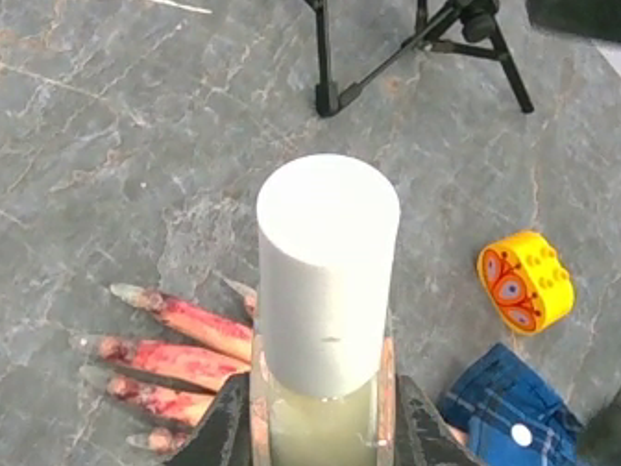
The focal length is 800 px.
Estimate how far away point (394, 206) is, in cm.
8.7
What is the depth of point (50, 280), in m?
0.379
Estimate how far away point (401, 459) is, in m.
0.109
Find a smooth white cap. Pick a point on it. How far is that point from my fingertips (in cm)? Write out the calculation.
Where the fingertips would meet: pixel (327, 394), depth ≈ 14.9 cm
Smooth white cap: pixel (328, 208), depth ≈ 8.6 cm
Ahead = object depth − fingertip depth = 8.6 − 14.9 = -6.3 cm
Right of the fingertips ≈ 0.1 cm
Down from the fingertips ≈ -2.8 cm
Distance = √(ahead² + right² + down²) = √((-6.3)² + 0.1² + (-2.8)²) = 6.9 cm
